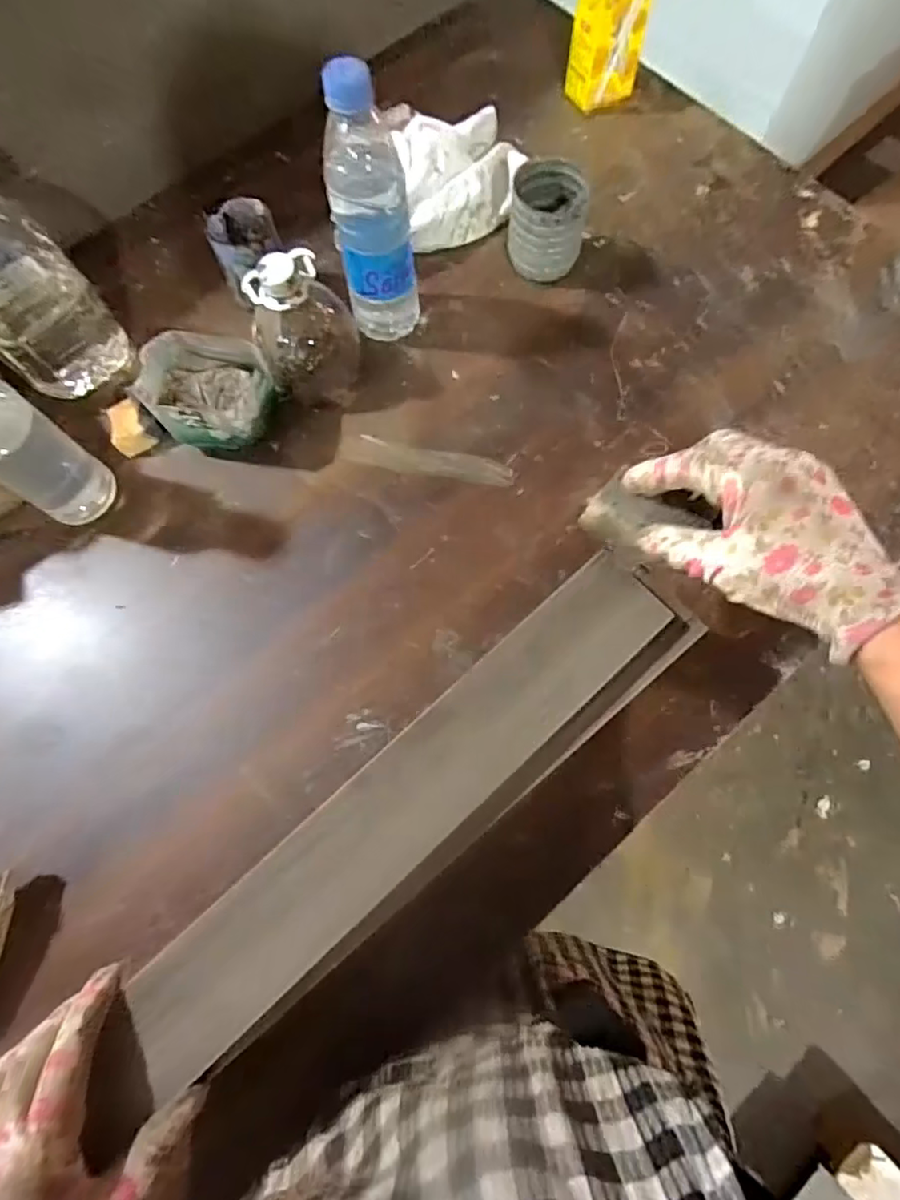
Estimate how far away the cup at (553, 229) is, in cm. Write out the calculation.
Endpoints: (555, 159), (539, 284)
Real size ≈ 12.0 cm
Apparent size = √((555 − 539)² + (284 − 159)²) = 126 px
Focal length ≈ 590 px
Distance = focal length × real size / apparent size = 590 × 12.0 / 126 = 56.2 cm
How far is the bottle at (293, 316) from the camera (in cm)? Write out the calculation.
Endpoints: (263, 256), (343, 400)
Real size ≈ 14.3 cm
Apparent size = √((343 − 263)² + (400 − 256)²) = 165 px
Distance = focal length × real size / apparent size = 590 × 14.3 / 165 = 51.1 cm
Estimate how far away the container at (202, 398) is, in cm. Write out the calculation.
Endpoints: (129, 391), (276, 391)
Real size ≈ 13.1 cm
Apparent size = 276 − 129 = 147 px
Distance = focal length × real size / apparent size = 590 × 13.1 / 147 = 52.6 cm
